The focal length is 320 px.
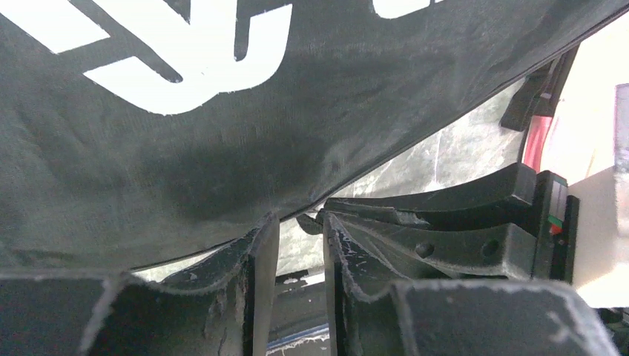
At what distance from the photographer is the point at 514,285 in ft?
0.111

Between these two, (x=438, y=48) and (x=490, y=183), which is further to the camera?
(x=438, y=48)

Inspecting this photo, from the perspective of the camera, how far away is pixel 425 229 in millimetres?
172

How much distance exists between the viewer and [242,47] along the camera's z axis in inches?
5.56

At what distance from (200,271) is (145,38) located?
0.099 metres

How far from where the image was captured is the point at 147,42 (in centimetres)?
12.7

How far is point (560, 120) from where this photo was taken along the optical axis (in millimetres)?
288

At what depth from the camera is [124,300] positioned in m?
0.035

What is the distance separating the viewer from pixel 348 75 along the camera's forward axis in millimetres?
167

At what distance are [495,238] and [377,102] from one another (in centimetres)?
9.3

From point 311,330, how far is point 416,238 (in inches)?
6.41

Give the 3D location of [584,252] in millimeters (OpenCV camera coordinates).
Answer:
(103, 28, 121)

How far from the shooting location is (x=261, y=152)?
167 mm

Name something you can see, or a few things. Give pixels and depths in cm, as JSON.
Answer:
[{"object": "black cover", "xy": [222, 111], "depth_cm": 15.0}]

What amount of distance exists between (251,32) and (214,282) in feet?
0.368

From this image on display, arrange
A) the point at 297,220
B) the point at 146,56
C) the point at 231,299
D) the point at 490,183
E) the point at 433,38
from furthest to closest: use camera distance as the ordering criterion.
the point at 297,220 > the point at 433,38 > the point at 490,183 > the point at 146,56 > the point at 231,299

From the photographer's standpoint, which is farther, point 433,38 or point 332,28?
point 433,38

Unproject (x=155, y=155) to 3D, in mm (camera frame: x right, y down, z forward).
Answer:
(-73, -11, 147)
